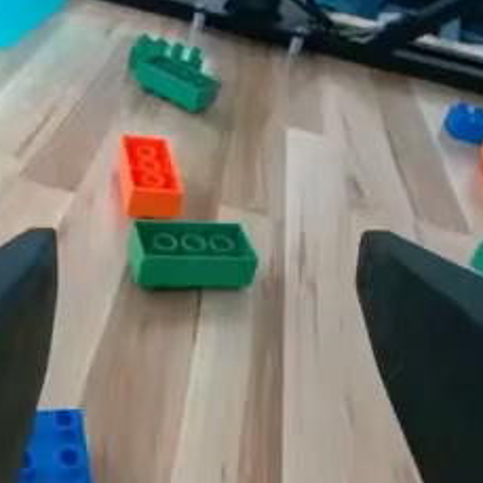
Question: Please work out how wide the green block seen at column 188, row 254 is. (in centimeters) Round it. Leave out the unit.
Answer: 4

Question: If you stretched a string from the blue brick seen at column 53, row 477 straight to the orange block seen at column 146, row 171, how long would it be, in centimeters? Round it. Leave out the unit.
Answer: 21

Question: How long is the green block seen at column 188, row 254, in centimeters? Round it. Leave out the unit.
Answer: 7

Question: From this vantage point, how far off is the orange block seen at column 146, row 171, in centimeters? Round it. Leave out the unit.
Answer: 42

